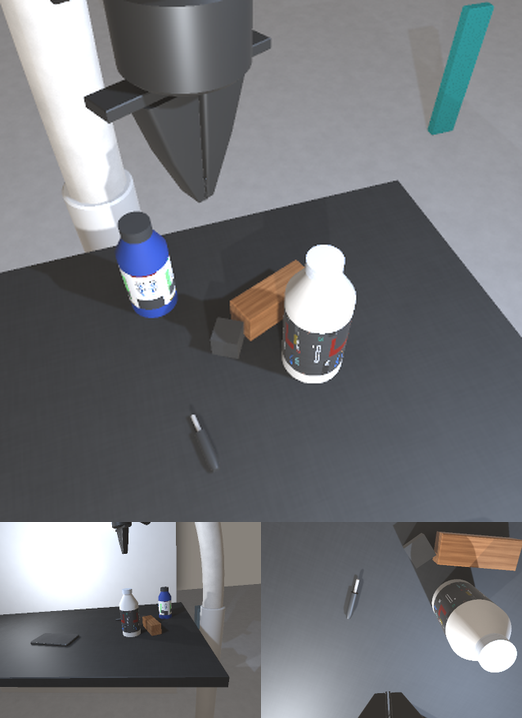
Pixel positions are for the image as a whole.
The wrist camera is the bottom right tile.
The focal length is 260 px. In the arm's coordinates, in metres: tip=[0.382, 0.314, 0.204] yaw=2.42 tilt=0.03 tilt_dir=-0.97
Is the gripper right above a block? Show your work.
Block: pixel (419, 550)
Where the gripper would land: (387, 577)
Offset right in the image ~ 0.038 m
Offset up in the image ~ 0.034 m
Image right, in the arm's axes = (cos(yaw), sin(yaw)) = (cos(2.42), sin(2.42)) = (-0.751, 0.661)
Image up, in the arm's axes = (-sin(yaw), cos(yaw)) = (-0.661, -0.751)
Move = offset right * image right + offset up * image up = 0.038 * (-0.751, 0.661) + 0.034 * (-0.661, -0.751) = (-0.051, 0.000) m
Target = tip + move = (0.382, 0.314) + (-0.051, 0.000) = (0.331, 0.314) m
Length of the move = sqrt((-0.051)**2 + 0.000**2) = 0.051 m
Lined up (within 0.02 m)? 0.051 >= 0.02, so no
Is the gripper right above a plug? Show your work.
Plug: pixel (352, 601)
Where the gripper would land: (387, 577)
Offset right in the image ~ -0.046 m
Offset up in the image ~ -0.026 m
Image right, in the arm's axes = (cos(yaw), sin(yaw)) = (cos(2.42), sin(2.42)) = (-0.751, 0.661)
Image up, in the arm's axes = (-sin(yaw), cos(yaw)) = (-0.661, -0.751)
Move = offset right * image right + offset up * image up = -0.046 * (-0.751, 0.661) + (-0.026) * (-0.661, -0.751) = (0.052, -0.011) m
Target = tip + move = (0.382, 0.314) + (0.052, -0.011) = (0.434, 0.303) m
Length of the move = sqrt(0.052**2 + (-0.011)**2) = 0.053 m
Lined up (within 0.02 m)? 0.053 >= 0.02, so no
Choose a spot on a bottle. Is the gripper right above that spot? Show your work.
Bottle: pixel (474, 625)
Where the gripper would land: (387, 577)
Offset right in the image ~ 0.075 m
Offset up in the image ~ -0.020 m
Image right, in the arm's axes = (cos(yaw), sin(yaw)) = (cos(2.42), sin(2.42)) = (-0.751, 0.661)
Image up, in the arm's axes = (-sin(yaw), cos(yaw)) = (-0.661, -0.751)
Move = offset right * image right + offset up * image up = 0.075 * (-0.751, 0.661) + (-0.020) * (-0.661, -0.751) = (-0.043, 0.065) m
Target = tip + move = (0.382, 0.314) + (-0.043, 0.065) = (0.339, 0.379) m
Length of the move = sqrt((-0.043)**2 + 0.065**2) = 0.078 m
Lined up (within 0.02 m)? 0.078 >= 0.02, so no
